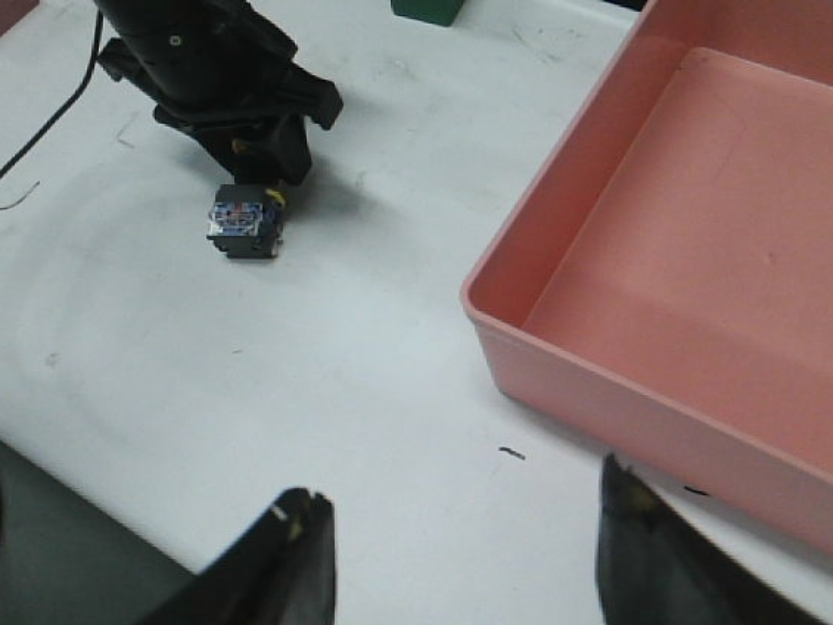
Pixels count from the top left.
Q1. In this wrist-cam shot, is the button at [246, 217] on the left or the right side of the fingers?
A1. left

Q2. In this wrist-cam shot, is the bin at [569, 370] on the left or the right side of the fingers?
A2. right

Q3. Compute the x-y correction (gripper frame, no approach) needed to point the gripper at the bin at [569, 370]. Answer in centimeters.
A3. 5.0 right / 5.6 down

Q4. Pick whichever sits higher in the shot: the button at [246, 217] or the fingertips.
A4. the button at [246, 217]

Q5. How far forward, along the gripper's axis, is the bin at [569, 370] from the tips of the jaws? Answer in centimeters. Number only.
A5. 19.7

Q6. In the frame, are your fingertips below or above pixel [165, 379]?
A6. below

